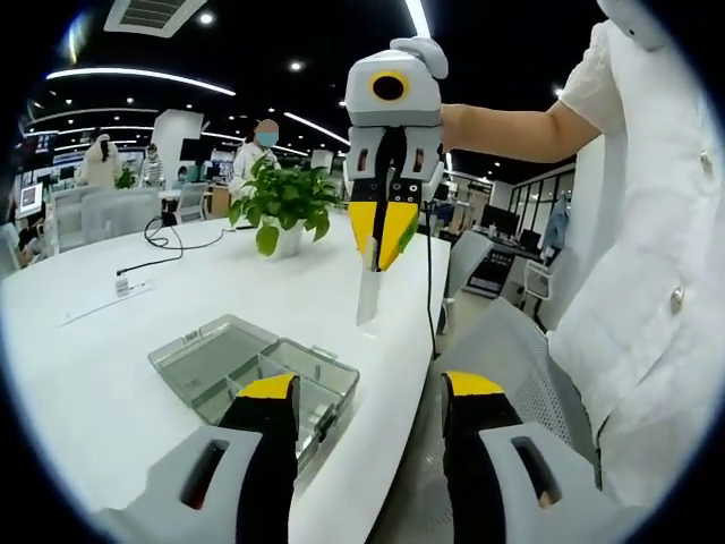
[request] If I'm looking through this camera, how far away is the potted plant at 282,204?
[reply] Close to 64.9 centimeters.
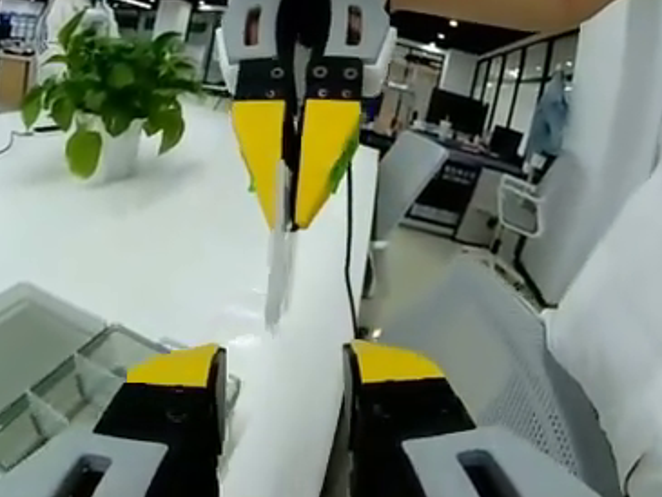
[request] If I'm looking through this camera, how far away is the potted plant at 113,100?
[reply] Close to 54.9 centimeters.
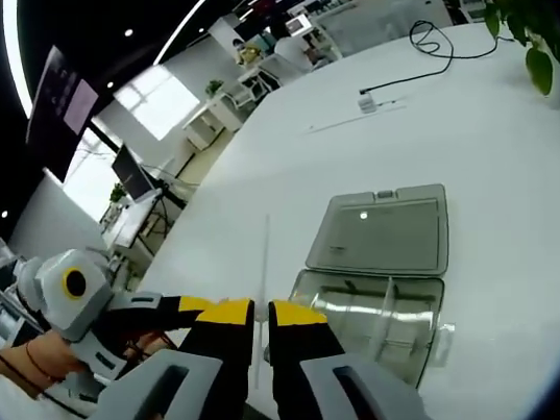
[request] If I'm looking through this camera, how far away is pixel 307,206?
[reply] Close to 39.1 centimeters.
